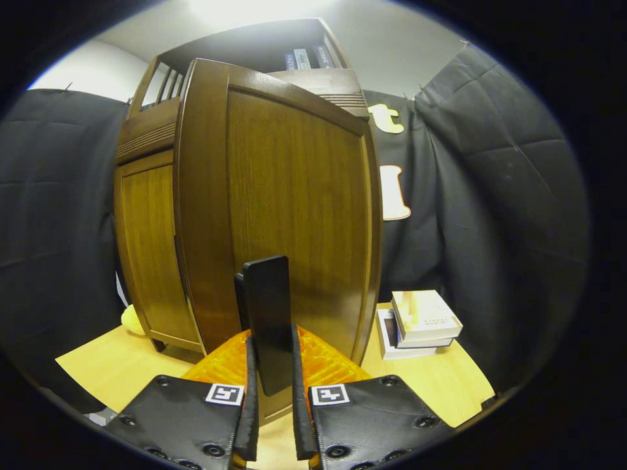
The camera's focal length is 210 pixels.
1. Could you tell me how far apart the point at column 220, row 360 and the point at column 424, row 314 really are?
Approximately 60.8cm.
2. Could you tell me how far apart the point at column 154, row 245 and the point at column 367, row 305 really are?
Approximately 43.2cm.
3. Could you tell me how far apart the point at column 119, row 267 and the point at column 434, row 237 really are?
Approximately 169.6cm.
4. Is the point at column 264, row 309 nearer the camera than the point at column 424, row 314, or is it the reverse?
The point at column 264, row 309.
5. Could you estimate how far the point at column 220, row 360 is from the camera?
Approximately 8.0cm.
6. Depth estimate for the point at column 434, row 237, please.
Approximately 102.3cm.
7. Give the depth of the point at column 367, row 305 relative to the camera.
Approximately 33.5cm.
